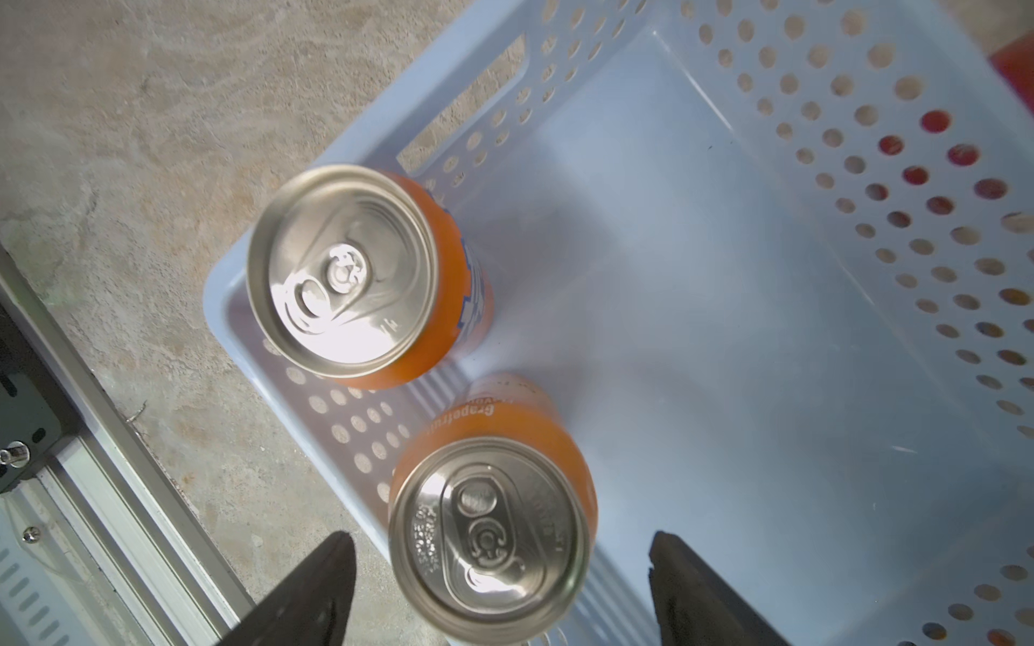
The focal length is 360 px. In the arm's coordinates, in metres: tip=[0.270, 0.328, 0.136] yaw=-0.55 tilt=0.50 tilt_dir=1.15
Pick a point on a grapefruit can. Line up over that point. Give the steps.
Grapefruit can: pixel (493, 526)
Spot straight below the gripper: (503, 544)
Offset right in the image ≈ -0.003 m
Offset up in the image ≈ 0.004 m
Image right, in the arm's axes = (cos(yaw), sin(yaw)) = (cos(-0.55), sin(-0.55)) = (0.853, -0.523)
Image up, in the arm's axes = (-sin(yaw), cos(yaw)) = (0.523, 0.853)
Move = offset right * image right + offset up * image up = -0.003 * (0.853, -0.523) + 0.004 * (0.523, 0.853) = (0.000, 0.005) m
New position = tip + move = (0.270, 0.328) + (0.000, 0.005) = (0.270, 0.333) m
Length of the move = sqrt(0.000^2 + 0.005^2) = 0.005 m
Lined up before the move (within 0.02 m)? 0.005 < 0.02, so yes
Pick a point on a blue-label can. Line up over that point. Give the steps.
Blue-label can: pixel (342, 268)
Spot straight below the gripper: (503, 544)
Offset right in the image ≈ -0.046 m
Offset up in the image ≈ 0.069 m
Image right, in the arm's axes = (cos(yaw), sin(yaw)) = (cos(-0.55), sin(-0.55)) = (0.853, -0.523)
Image up, in the arm's axes = (-sin(yaw), cos(yaw)) = (0.523, 0.853)
Move = offset right * image right + offset up * image up = -0.046 * (0.853, -0.523) + 0.069 * (0.523, 0.853) = (-0.003, 0.083) m
New position = tip + move = (0.270, 0.328) + (-0.003, 0.083) = (0.267, 0.411) m
Length of the move = sqrt((-0.003)^2 + 0.083^2) = 0.083 m
Lined up before the move (within 0.02 m)? 0.083 >= 0.02, so no
